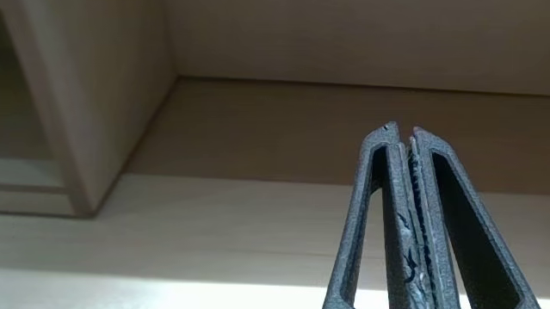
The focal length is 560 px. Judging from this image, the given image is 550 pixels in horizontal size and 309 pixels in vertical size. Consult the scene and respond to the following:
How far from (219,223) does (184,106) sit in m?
0.410

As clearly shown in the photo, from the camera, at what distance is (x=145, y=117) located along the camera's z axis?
1289 millimetres

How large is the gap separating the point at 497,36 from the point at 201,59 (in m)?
0.723

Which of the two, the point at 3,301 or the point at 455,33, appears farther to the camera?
the point at 455,33

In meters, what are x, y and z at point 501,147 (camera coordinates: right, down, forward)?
(0.499, -0.016, 1.179)

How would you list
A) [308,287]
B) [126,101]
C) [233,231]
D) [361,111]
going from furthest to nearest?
[361,111]
[126,101]
[233,231]
[308,287]

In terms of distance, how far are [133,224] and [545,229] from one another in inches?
29.93

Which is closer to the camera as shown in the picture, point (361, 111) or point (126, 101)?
point (126, 101)

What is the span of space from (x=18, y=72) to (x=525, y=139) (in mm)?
1157

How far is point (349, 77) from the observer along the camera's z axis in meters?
1.400

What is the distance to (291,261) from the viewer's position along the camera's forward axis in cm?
97.5

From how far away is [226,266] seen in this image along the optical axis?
3.207ft

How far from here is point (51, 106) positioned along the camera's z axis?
0.944 m

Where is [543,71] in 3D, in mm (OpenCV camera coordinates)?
(655, -206, 1291)

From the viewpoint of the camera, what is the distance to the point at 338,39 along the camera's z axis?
1.345 m

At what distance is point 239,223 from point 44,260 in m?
0.331

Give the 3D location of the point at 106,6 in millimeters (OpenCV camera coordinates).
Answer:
(-297, -268, 1079)

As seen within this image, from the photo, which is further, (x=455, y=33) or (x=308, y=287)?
(x=455, y=33)

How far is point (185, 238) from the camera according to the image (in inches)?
40.85

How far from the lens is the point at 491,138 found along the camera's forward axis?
3.970ft

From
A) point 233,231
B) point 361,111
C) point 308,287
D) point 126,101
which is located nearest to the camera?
point 308,287

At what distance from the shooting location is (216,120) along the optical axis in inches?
52.19

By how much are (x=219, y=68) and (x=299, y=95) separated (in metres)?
0.222
